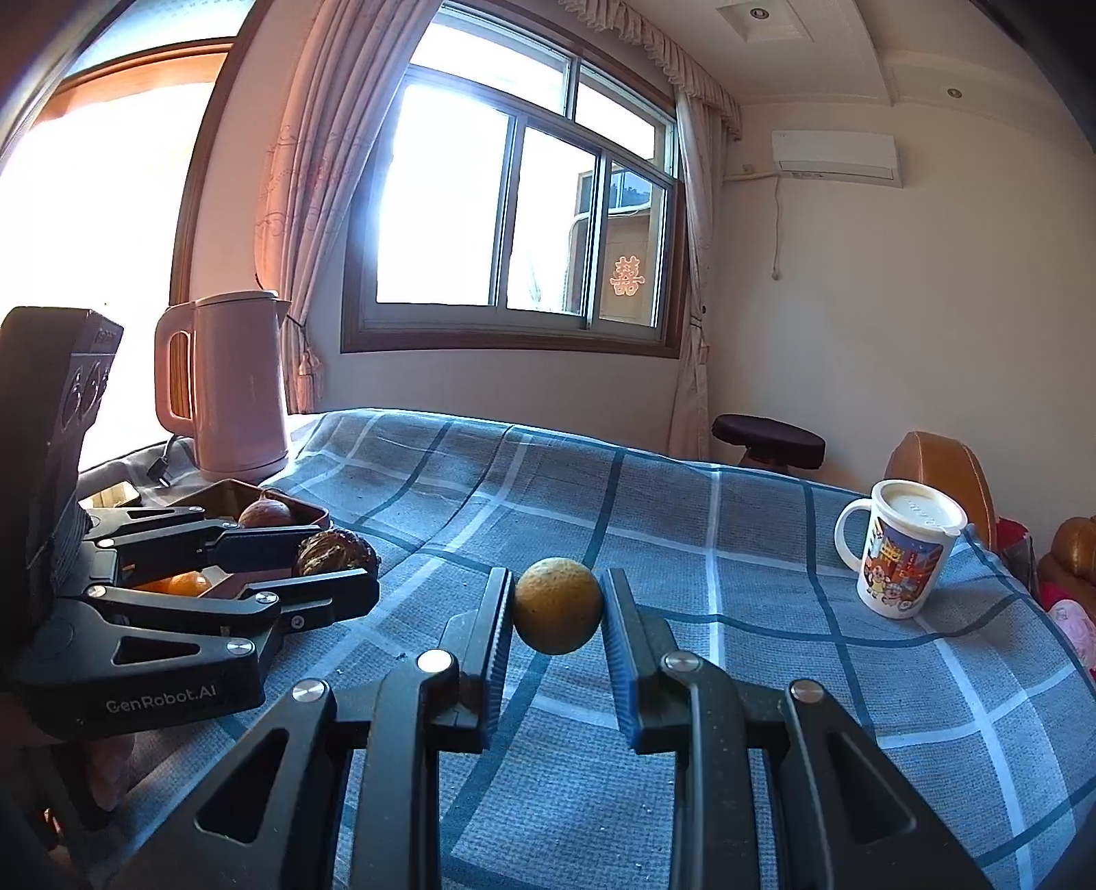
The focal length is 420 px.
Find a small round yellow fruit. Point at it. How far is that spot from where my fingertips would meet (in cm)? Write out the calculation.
Where the fingertips would meet: pixel (556, 587), depth: about 12.9 cm
Small round yellow fruit: pixel (557, 594), depth: about 10.4 cm
Ahead = object depth - fingertip depth = 10.4 - 12.9 = -2.5 cm
Right of the fingertips: about 0.0 cm
Down from the fingertips: about -0.5 cm
Distance = sqrt(ahead^2 + right^2 + down^2) = sqrt((-2.5)^2 + 0.0^2 + (-0.5)^2) = 2.5 cm
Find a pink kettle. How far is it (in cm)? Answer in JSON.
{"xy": [238, 397], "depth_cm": 39.4}
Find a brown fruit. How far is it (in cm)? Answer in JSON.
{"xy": [268, 511], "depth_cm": 26.0}
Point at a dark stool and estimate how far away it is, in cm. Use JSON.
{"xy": [778, 446], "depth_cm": 176.4}
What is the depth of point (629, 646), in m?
0.082
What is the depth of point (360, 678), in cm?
19.2
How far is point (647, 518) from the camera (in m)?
0.393
